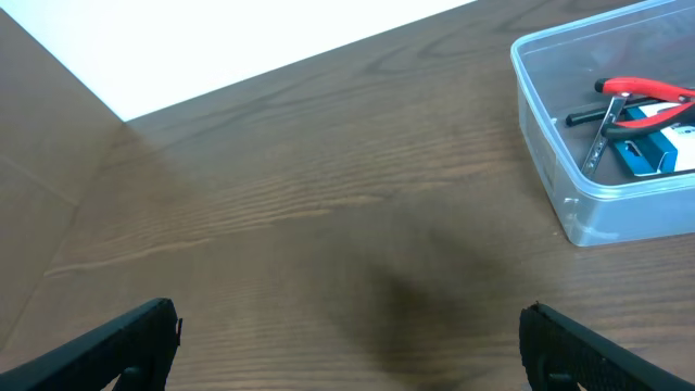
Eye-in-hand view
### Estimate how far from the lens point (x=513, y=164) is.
Approximately 363mm.

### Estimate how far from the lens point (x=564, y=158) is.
Approximately 236mm.

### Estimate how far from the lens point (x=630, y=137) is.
Approximately 307mm.

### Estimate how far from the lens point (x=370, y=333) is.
Approximately 309mm.

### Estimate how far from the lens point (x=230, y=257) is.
Approximately 412mm.

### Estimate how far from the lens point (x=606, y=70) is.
Approximately 341mm.

